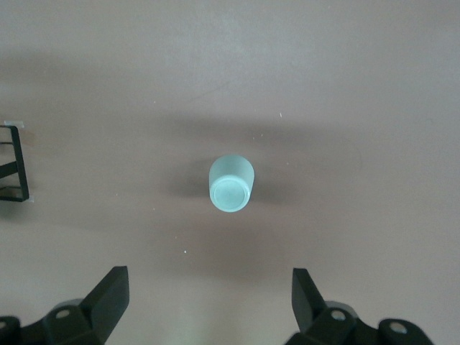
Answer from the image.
Straight-line range from the fingertips to the pale mint tumbler seen at [231, 183]: 22cm.
